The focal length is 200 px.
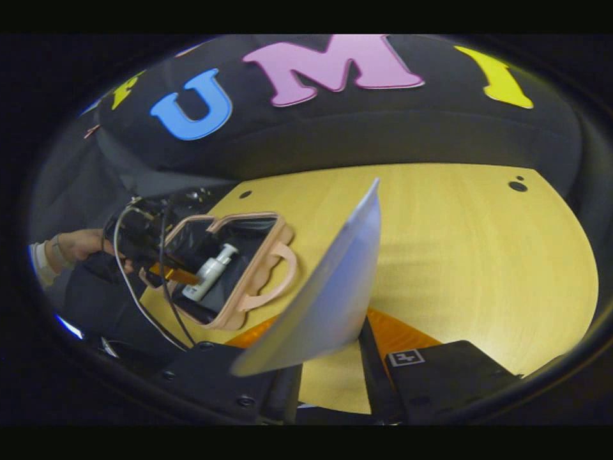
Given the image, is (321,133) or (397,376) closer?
(397,376)

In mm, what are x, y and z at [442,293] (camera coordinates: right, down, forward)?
(185, 96, 202)

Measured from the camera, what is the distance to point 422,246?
0.27 metres

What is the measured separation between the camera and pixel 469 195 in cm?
30.7

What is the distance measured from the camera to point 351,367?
17.1 centimetres

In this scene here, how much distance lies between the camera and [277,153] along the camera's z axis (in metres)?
0.58

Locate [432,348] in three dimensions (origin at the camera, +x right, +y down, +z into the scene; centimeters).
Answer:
(5.9, 6.3, 5.8)

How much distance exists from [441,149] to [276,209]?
51.0 cm

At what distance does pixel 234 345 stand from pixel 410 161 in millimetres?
601

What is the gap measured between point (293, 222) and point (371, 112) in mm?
379

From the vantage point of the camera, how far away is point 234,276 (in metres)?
0.37

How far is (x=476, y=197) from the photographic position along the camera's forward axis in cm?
29.4

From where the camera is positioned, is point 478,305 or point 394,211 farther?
point 394,211

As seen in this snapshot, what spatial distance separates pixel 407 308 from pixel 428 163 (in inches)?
18.66

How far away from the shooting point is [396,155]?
0.47m

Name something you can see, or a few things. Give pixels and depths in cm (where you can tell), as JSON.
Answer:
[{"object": "yellow wood-grain counter", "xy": [461, 255], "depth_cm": 22.6}, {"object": "curved handle", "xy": [273, 287]}]

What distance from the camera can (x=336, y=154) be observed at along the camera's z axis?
53.4 centimetres

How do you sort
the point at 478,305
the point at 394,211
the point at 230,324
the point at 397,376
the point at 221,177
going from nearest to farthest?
the point at 397,376 < the point at 478,305 < the point at 230,324 < the point at 394,211 < the point at 221,177
